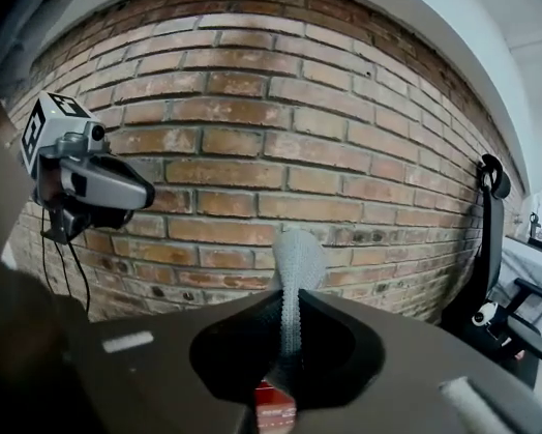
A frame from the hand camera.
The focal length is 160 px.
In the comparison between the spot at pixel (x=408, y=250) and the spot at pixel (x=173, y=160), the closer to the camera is the spot at pixel (x=173, y=160).
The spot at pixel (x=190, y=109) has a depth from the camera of 25.9 centimeters.
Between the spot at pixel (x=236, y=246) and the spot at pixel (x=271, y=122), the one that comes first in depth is the spot at pixel (x=271, y=122).
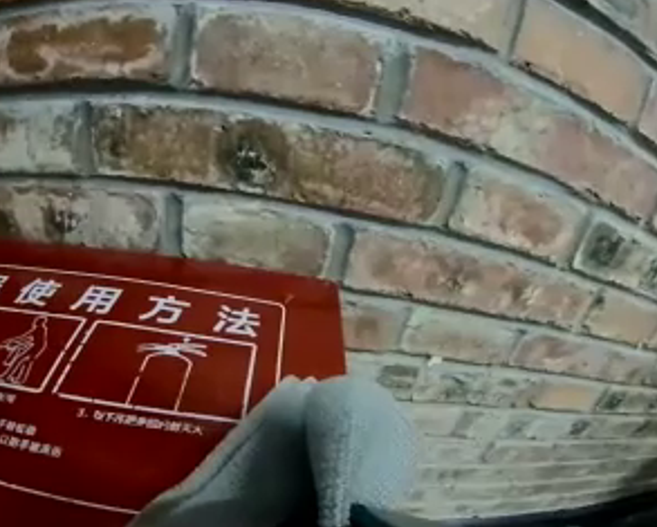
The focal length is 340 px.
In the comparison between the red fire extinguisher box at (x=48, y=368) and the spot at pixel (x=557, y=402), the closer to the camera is the red fire extinguisher box at (x=48, y=368).
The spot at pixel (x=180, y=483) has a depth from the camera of 9.5 centimeters.
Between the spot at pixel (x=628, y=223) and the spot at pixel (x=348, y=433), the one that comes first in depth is the spot at pixel (x=348, y=433).
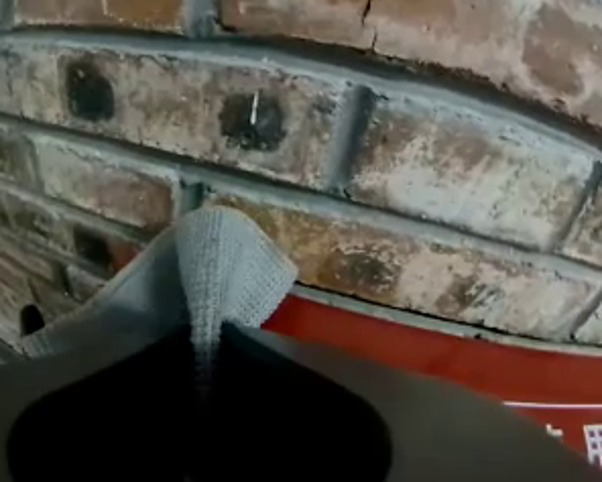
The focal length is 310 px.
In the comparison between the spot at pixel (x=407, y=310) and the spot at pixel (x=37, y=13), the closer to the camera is the spot at pixel (x=37, y=13).
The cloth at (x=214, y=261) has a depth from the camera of 10.0 centimeters.
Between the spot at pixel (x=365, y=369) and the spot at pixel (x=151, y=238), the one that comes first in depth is the spot at pixel (x=365, y=369).
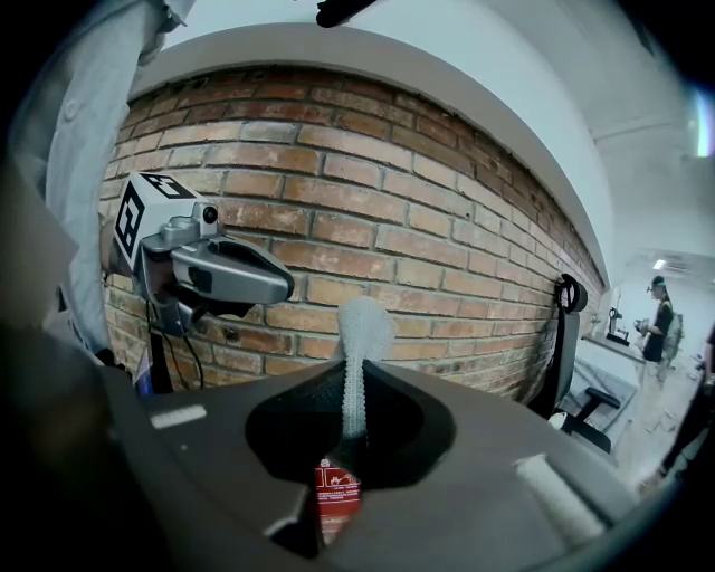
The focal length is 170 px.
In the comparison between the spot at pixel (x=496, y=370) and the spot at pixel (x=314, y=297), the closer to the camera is the spot at pixel (x=314, y=297).
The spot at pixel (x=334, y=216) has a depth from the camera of 30.1 centimeters.
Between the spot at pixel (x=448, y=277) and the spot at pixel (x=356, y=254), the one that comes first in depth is the spot at pixel (x=356, y=254).
